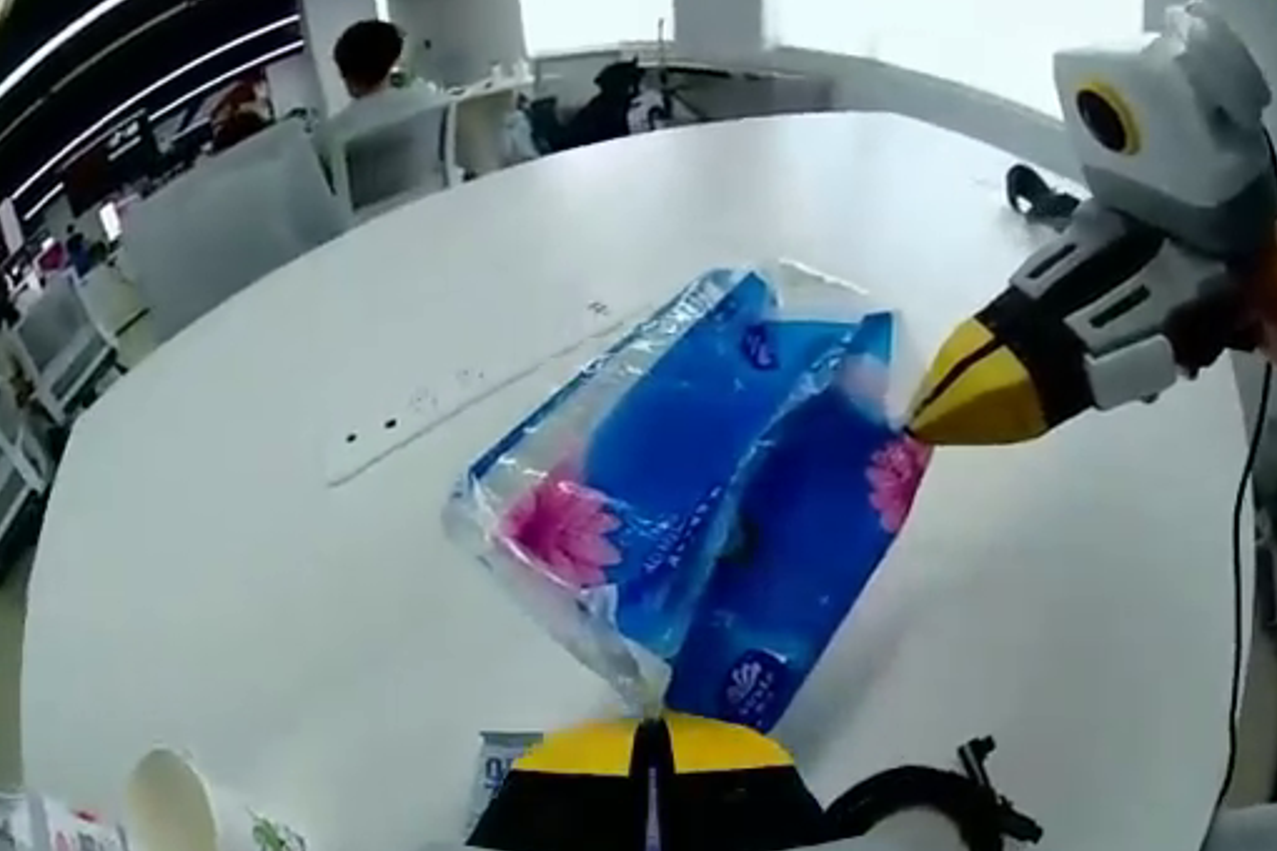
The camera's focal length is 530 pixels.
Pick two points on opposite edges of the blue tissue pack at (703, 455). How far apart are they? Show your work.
Physical size ≈ 11.0 cm
Edge pixels: (601, 353), (852, 604)
Size in pixels = √((852 − 601)² + (604 − 353)²) = 355 px
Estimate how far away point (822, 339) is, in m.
0.166
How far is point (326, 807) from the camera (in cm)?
19.2
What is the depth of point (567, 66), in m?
2.016
